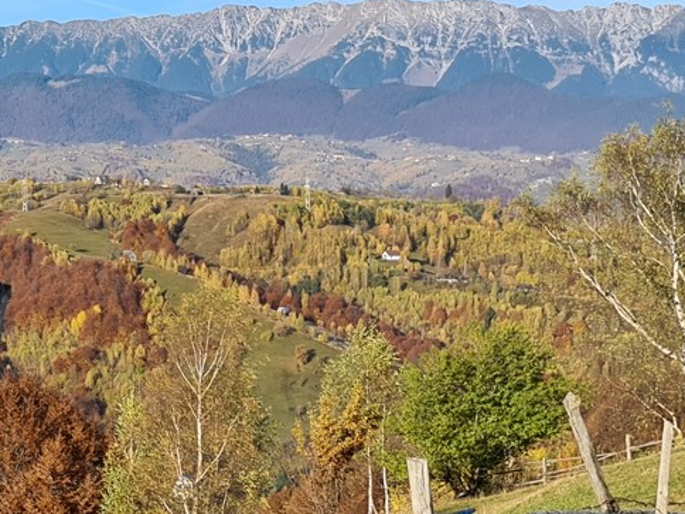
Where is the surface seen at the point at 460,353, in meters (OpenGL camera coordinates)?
(5.66, -4.65, -50.03)

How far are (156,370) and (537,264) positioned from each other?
16.7m

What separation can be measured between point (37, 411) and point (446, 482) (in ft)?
80.0

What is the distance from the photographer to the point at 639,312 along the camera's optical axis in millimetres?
41694

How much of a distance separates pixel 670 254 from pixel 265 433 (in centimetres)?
2561

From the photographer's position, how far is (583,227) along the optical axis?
39980 millimetres

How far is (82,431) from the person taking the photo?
60697 mm

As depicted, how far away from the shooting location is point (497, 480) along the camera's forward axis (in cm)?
4957

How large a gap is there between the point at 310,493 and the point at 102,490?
791 inches

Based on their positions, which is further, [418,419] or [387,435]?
[387,435]

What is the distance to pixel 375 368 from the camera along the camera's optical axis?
6536 cm

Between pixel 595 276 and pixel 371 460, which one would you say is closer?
pixel 595 276

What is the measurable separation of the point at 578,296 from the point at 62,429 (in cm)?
3244

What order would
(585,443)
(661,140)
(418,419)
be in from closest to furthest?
(585,443) < (661,140) < (418,419)

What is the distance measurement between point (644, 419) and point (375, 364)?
752 inches

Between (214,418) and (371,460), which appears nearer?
(214,418)

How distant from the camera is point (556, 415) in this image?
46664mm

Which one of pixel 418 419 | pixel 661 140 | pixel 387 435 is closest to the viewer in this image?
pixel 661 140

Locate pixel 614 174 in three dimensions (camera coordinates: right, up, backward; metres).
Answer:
(9.95, 2.97, -38.60)

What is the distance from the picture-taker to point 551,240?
39731 millimetres

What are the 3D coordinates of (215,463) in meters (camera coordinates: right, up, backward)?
(-5.07, -8.27, -41.15)

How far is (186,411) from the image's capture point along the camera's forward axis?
1640 inches

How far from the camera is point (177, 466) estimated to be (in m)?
40.9
